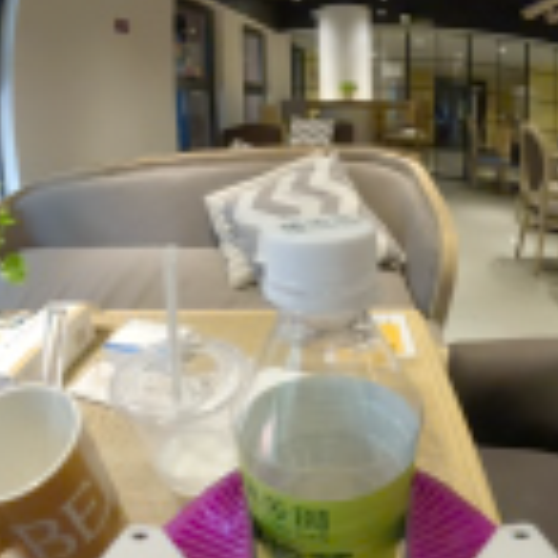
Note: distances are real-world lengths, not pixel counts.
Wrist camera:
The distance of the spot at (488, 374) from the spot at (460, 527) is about twenty-two inches.
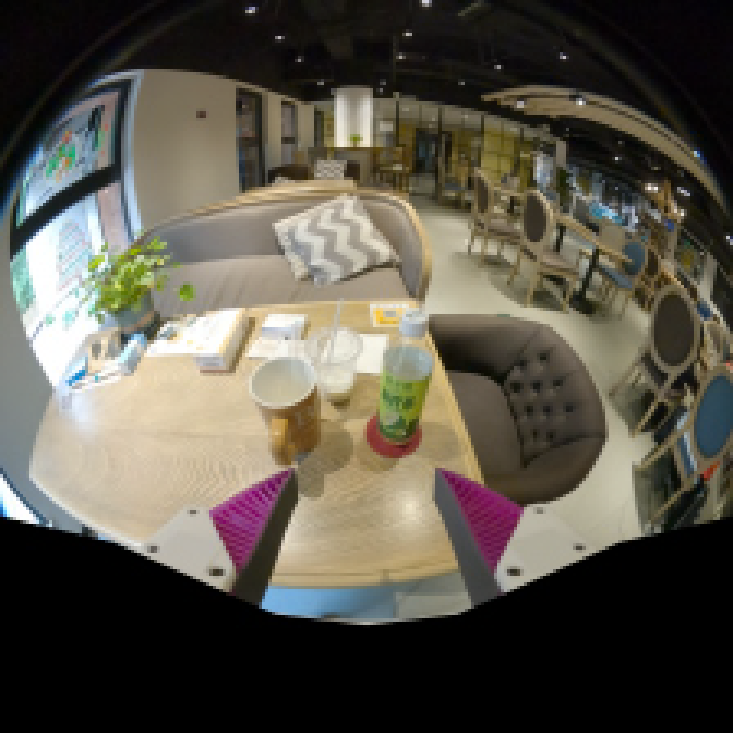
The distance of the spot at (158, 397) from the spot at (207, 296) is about thirty-four inches.
